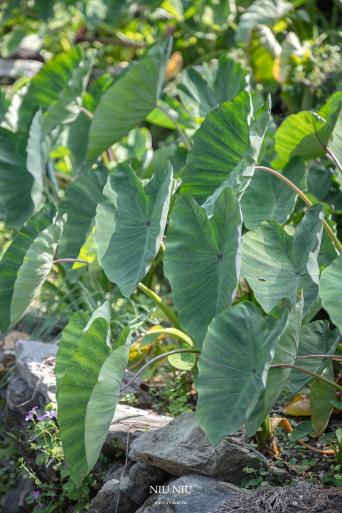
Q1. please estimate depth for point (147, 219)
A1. 181.7 centimeters, roughly.

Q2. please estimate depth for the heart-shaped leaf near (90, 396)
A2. 145.7 centimeters, roughly.

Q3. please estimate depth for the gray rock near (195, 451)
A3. 162.1 centimeters, roughly.

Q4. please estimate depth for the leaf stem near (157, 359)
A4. 169.5 centimeters, roughly.

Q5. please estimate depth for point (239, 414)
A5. 136.1 centimeters, roughly.

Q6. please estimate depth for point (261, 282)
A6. 160.8 centimeters, roughly.

